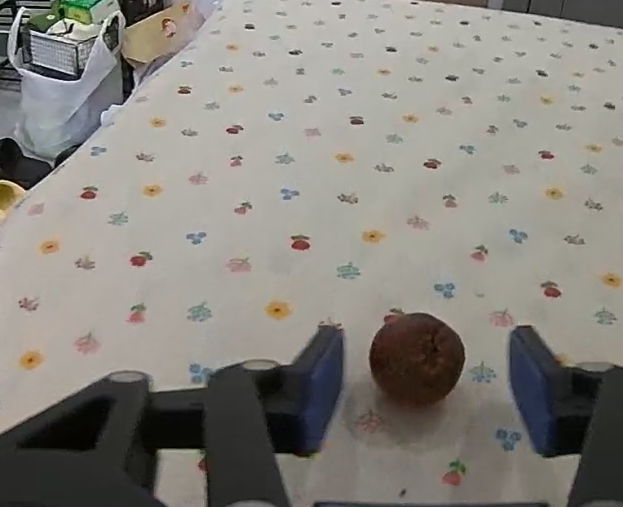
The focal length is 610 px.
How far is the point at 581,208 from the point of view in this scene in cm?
23.2

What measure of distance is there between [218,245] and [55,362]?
7.2 centimetres

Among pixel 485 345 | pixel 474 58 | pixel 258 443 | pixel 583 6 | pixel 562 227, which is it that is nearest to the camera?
pixel 258 443

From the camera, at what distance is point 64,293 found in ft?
0.643

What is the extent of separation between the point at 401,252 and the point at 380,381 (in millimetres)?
64

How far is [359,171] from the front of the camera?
0.249 metres

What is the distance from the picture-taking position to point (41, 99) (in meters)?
1.452

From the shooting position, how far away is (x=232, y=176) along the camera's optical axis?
244mm

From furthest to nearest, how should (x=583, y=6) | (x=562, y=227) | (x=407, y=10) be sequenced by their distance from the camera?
(x=583, y=6)
(x=407, y=10)
(x=562, y=227)

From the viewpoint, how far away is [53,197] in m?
0.232

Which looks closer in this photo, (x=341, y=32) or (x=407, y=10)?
(x=341, y=32)

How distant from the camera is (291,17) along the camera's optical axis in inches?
14.66

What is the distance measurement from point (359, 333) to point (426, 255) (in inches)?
1.72

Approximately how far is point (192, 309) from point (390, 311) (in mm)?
64

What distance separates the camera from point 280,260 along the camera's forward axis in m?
0.210

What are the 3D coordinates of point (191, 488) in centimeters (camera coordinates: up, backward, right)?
(-6.1, -14.8, -3.3)

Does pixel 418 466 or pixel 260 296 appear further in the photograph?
pixel 260 296

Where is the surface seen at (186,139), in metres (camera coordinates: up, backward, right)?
(0.049, -0.264, -0.057)

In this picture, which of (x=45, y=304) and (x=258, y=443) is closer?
(x=258, y=443)

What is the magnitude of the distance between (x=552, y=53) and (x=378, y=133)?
0.156 meters

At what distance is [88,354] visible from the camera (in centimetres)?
17.9

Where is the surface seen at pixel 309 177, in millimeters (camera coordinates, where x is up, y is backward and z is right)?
(31, -246, -1)

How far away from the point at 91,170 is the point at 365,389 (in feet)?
0.494
